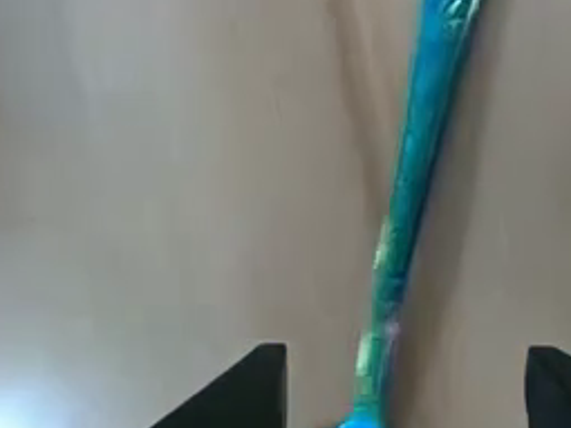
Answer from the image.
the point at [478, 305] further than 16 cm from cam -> no
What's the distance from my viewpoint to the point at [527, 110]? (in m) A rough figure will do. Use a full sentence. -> Looking through the camera, the point at [527, 110] is about 0.12 m away.
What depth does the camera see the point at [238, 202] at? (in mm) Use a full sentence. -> The point at [238, 202] appears at a camera distance of 146 mm.
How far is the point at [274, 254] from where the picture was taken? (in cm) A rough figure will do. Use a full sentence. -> Relative to the camera, the point at [274, 254] sits at a depth of 15 cm.
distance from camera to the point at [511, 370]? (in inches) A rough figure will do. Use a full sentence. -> Seen from the camera, the point at [511, 370] lies at a depth of 5 in.
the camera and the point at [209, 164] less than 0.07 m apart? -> no
